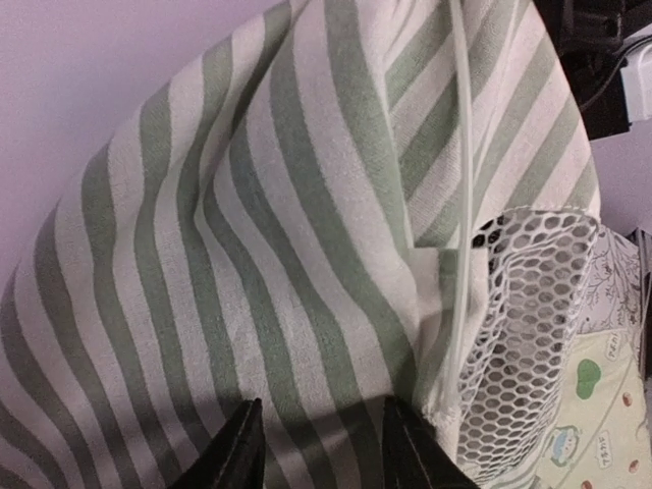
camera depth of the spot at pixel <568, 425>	10.5in
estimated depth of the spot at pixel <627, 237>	19.9in
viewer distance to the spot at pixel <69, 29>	10.4in
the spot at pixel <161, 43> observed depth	14.8in
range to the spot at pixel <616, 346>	12.6in
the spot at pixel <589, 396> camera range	11.1in
